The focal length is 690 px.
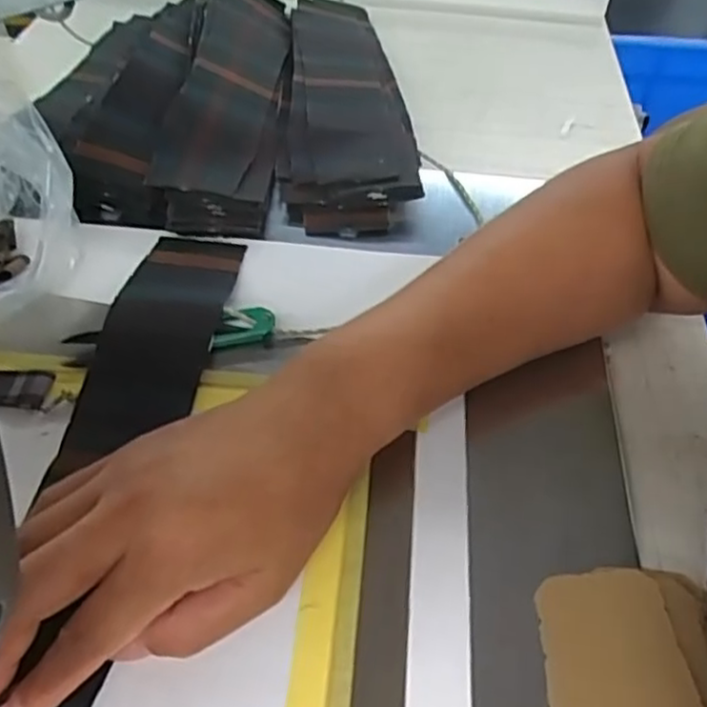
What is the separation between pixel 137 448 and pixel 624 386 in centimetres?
25.2

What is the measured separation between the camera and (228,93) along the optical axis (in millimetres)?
476

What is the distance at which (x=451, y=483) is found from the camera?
32.2 cm

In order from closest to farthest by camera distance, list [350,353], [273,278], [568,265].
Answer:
[350,353] < [568,265] < [273,278]

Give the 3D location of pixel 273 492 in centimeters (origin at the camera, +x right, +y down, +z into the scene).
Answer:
(-2.9, 5.1, 26.3)

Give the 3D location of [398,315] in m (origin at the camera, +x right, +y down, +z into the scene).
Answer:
(0.021, -0.018, 0.310)

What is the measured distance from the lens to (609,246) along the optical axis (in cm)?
33.2

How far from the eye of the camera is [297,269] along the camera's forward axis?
0.404 m

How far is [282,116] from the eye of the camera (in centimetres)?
48.8

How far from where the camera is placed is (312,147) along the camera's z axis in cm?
45.2

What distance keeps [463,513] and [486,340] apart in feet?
0.261

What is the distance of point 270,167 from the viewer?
450mm

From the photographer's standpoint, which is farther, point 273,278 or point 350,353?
point 273,278

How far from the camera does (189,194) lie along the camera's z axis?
0.418 metres

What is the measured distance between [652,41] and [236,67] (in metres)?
0.437

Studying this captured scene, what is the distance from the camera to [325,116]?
18.60 inches

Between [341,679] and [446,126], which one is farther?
[446,126]

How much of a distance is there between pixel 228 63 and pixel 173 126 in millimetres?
79

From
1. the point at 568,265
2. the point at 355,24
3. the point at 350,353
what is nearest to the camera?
the point at 350,353

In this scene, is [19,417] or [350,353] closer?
[350,353]

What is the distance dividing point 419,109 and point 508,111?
7.3 centimetres

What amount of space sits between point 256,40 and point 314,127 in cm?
12.9

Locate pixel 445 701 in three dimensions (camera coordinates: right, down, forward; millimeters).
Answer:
(36, 133, 271)
